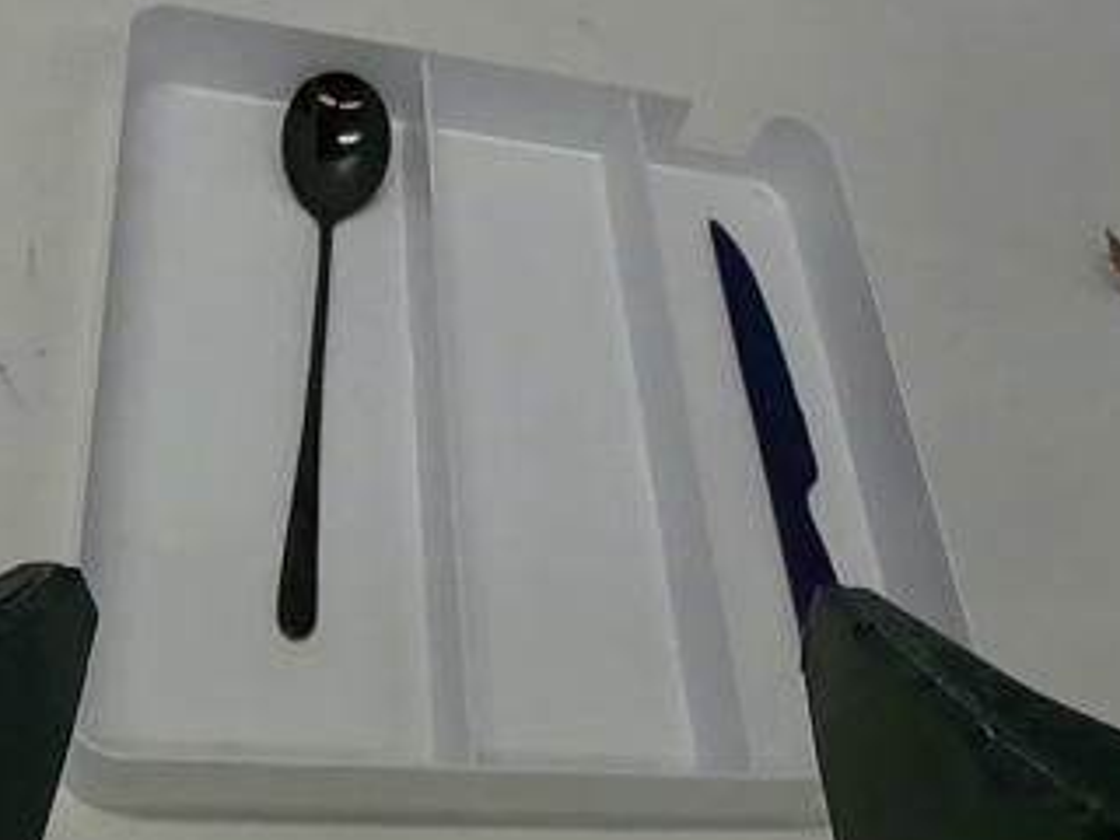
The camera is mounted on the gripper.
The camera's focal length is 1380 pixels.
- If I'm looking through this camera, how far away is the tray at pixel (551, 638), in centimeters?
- 41.1 centimeters from the camera.
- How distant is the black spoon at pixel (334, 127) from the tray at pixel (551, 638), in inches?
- Roughly 7.3 inches in a straight line.
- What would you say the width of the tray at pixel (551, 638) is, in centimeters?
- Around 26.7 centimeters, I'd say.
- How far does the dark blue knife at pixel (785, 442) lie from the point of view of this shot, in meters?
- Estimated at 0.477 meters.
